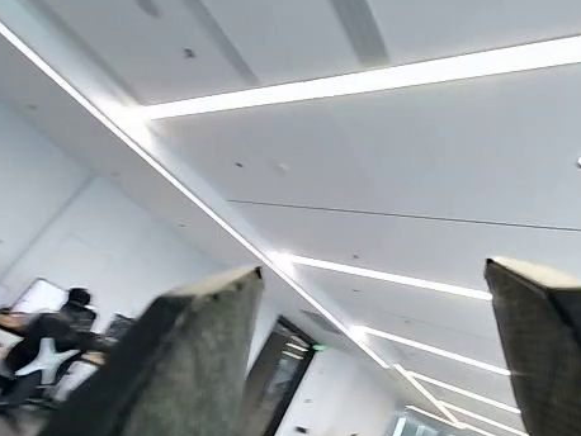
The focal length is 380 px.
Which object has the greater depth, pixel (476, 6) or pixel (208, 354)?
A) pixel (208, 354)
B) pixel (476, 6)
B
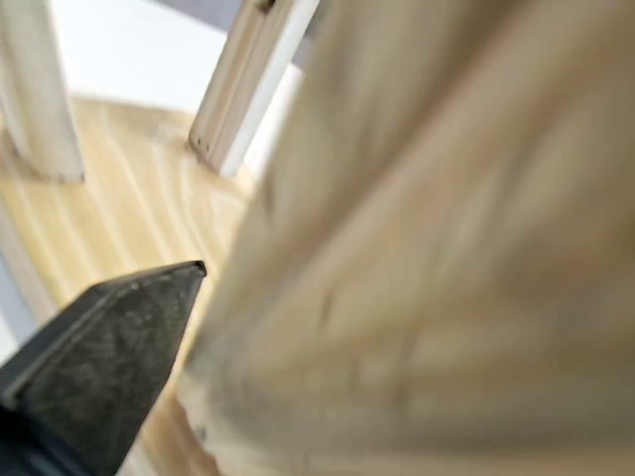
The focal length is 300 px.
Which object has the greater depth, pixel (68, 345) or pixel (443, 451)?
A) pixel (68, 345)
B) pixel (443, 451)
B
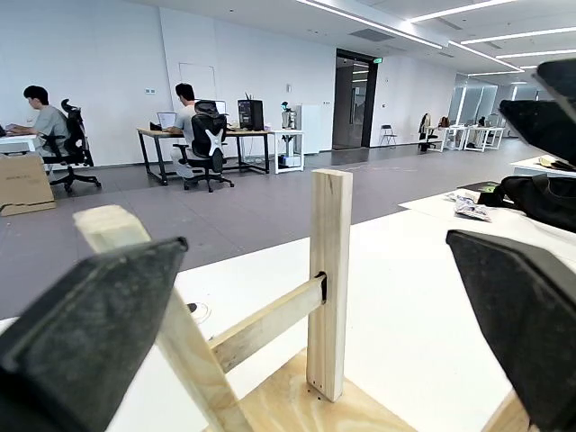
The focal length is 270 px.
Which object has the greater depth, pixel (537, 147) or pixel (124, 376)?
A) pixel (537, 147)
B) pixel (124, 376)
A
